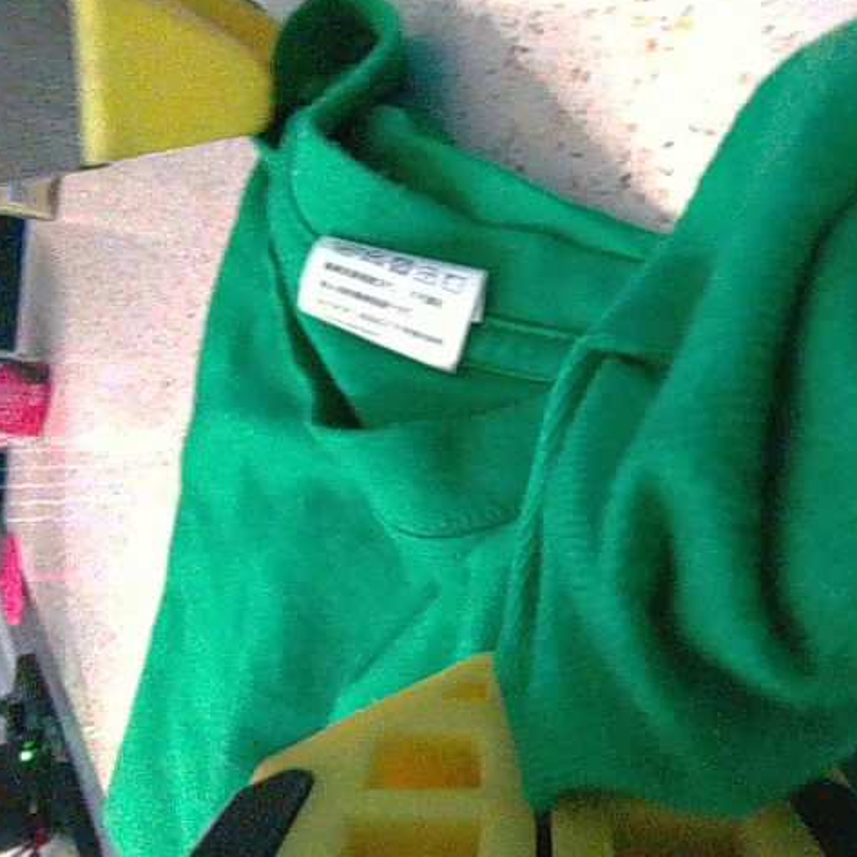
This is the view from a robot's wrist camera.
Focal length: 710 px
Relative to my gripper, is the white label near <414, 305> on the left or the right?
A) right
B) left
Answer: B
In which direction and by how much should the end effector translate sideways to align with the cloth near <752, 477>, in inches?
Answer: Right 0.7 in
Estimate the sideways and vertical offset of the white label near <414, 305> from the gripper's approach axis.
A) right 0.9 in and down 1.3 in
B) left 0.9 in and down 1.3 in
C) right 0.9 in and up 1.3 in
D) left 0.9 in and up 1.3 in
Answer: D
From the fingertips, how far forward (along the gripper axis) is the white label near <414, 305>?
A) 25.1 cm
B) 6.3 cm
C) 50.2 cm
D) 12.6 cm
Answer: B
